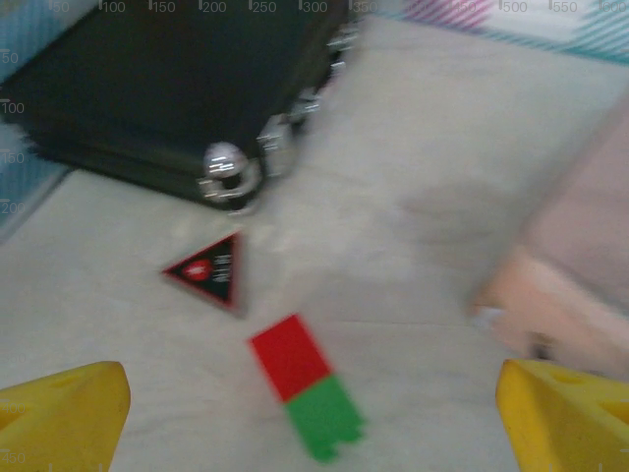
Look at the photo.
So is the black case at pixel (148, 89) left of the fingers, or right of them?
left
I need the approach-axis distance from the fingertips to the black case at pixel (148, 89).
21.2 cm
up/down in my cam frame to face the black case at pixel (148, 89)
up
